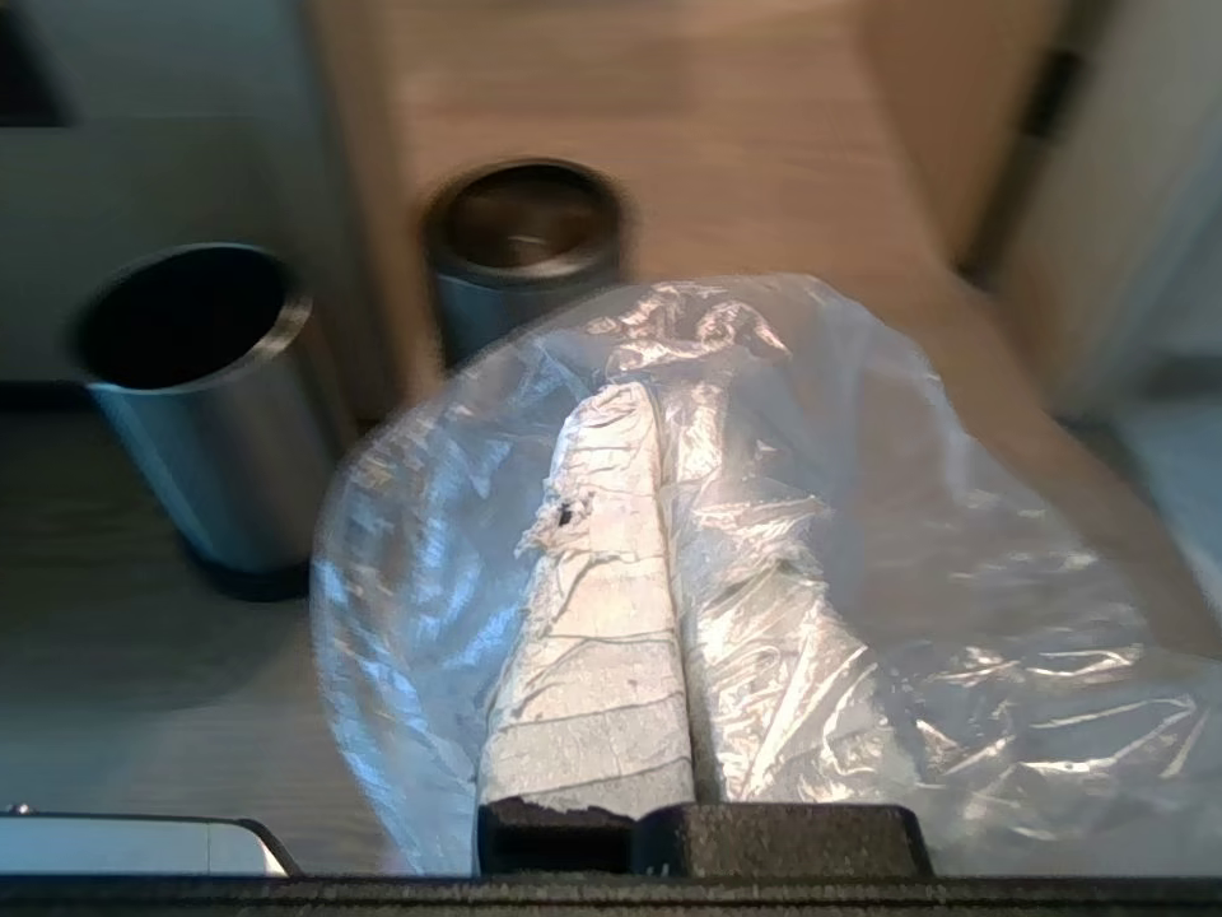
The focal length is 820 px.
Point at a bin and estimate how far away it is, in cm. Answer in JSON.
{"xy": [237, 466], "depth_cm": 73.2}
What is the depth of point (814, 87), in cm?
156.6
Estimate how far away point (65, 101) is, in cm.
71.9
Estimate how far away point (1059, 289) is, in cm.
99.8
